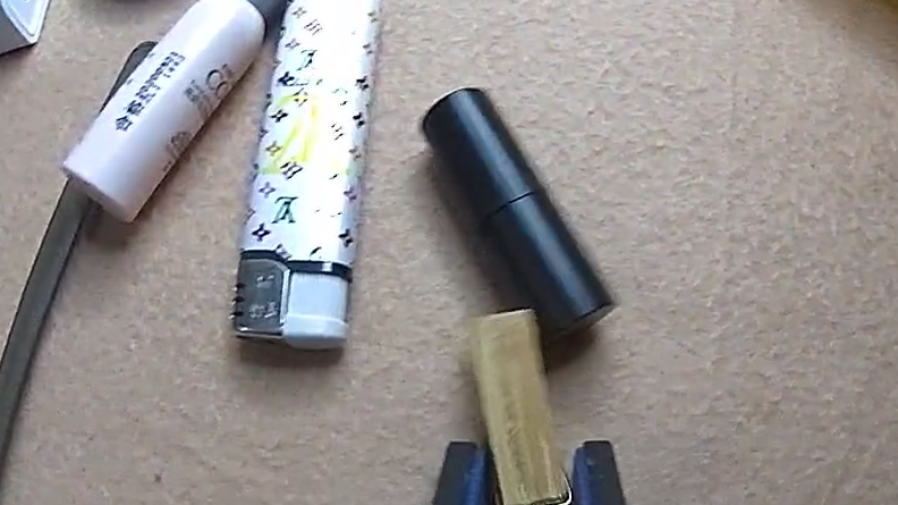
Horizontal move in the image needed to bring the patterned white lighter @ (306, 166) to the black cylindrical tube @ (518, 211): right.
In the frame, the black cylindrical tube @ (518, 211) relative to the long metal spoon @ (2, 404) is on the right.
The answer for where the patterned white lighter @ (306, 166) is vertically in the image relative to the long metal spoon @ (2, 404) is up.
